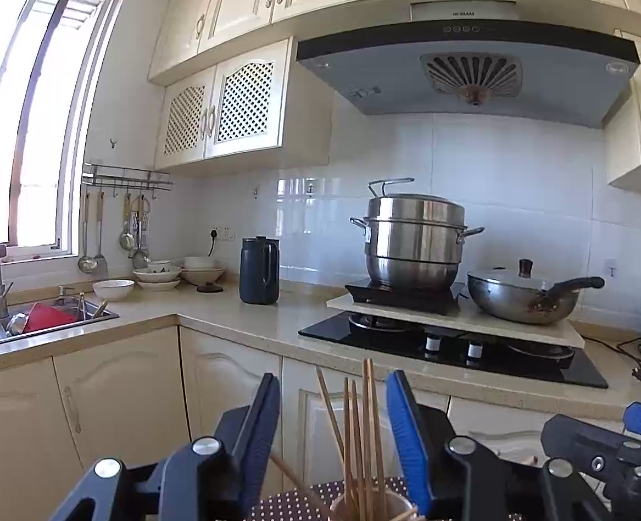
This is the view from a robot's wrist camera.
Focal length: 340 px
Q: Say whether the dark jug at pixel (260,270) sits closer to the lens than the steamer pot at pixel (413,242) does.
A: no
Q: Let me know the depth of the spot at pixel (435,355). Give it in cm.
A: 70.6 cm
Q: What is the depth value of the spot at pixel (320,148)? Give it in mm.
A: 1281 mm
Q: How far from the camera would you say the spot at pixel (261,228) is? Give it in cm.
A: 154.9 cm
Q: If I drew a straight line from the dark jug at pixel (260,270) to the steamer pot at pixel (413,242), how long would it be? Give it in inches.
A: 21.7 in
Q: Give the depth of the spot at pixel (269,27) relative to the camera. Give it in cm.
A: 97.0 cm
